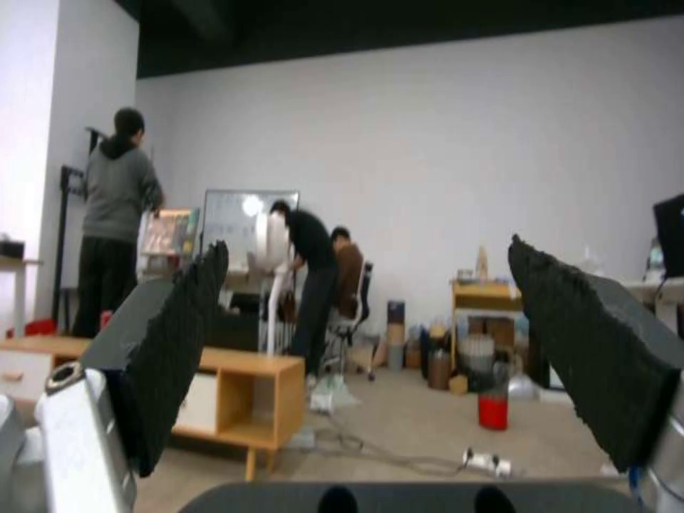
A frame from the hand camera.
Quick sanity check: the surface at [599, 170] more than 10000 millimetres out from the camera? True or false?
False.

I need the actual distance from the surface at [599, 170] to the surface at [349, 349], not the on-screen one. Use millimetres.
About 3248 millimetres.

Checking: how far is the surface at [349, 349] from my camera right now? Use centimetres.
About 351.9 centimetres.

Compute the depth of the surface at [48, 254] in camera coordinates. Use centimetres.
About 324.8 centimetres.

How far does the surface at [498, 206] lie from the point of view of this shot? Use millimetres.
About 4137 millimetres.

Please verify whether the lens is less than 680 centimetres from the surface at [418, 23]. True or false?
True.

